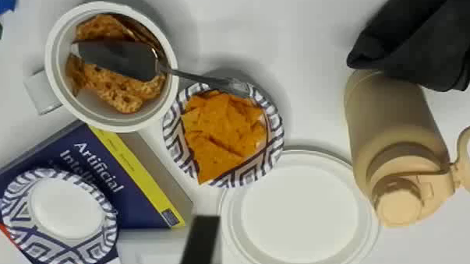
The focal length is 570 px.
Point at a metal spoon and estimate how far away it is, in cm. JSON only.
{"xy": [125, 58], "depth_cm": 66.2}
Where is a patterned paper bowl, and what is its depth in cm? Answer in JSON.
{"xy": [254, 168], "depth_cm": 73.8}
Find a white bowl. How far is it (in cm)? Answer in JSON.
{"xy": [91, 110], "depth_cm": 68.6}
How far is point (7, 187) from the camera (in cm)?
76.3
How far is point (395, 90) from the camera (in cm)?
59.3
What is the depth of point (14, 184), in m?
0.71
